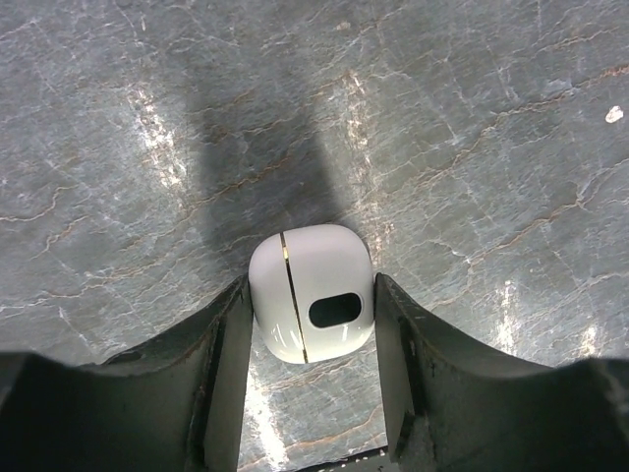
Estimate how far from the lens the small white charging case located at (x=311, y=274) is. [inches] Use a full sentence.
The small white charging case located at (x=311, y=274) is at a depth of 5.1 in.
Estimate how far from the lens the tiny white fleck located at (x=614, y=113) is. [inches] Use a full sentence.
The tiny white fleck located at (x=614, y=113) is at a depth of 5.8 in.
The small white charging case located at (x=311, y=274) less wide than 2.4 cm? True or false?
false
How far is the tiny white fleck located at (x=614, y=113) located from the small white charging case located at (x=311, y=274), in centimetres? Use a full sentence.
A string stretched from the tiny white fleck located at (x=614, y=113) to the small white charging case located at (x=311, y=274) would measure 13.4 cm.
